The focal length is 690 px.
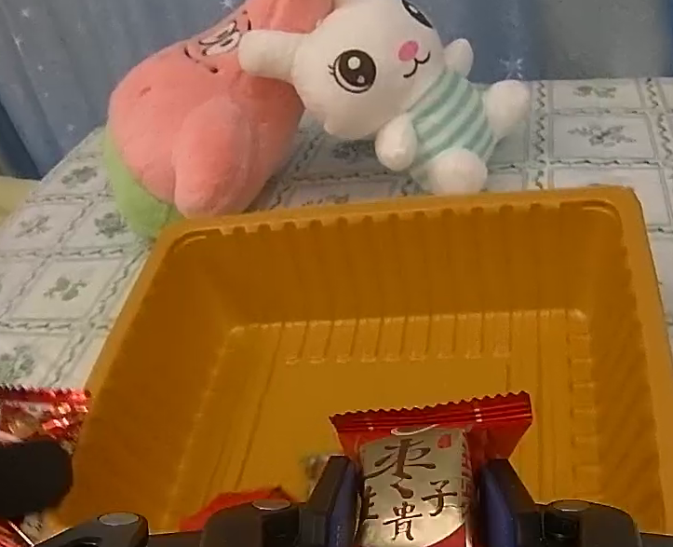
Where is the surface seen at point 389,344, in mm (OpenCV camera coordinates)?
(29, 39, 387)

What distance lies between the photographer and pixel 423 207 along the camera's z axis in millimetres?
366

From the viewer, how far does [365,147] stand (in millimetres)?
587

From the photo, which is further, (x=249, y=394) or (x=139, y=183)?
(x=139, y=183)

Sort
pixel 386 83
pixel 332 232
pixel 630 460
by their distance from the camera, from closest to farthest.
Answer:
pixel 630 460 < pixel 332 232 < pixel 386 83

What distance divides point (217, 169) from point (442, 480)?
1.085ft

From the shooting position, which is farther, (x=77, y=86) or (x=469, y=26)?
(x=77, y=86)

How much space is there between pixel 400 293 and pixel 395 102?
5.54 inches

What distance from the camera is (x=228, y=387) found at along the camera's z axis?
0.394 metres

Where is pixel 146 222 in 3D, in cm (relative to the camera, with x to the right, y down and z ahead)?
(-13.8, -3.8, 49.2)

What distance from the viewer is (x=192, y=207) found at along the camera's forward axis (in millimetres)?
425

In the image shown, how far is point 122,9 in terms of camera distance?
3.031 feet

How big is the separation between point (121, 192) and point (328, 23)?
0.189 m

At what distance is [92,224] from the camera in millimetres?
594

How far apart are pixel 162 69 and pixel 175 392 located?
240 millimetres

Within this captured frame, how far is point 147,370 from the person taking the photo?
0.361 meters

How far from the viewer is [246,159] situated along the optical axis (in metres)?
0.442

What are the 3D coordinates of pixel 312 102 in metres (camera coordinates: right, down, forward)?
(-0.017, -0.113, 0.455)

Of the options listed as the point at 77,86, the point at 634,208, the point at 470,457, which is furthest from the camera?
the point at 77,86

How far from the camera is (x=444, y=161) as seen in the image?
18.11 inches

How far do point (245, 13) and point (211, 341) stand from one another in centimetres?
24.3

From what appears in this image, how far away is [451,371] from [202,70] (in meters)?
0.275

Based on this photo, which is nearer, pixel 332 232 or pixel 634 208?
pixel 634 208
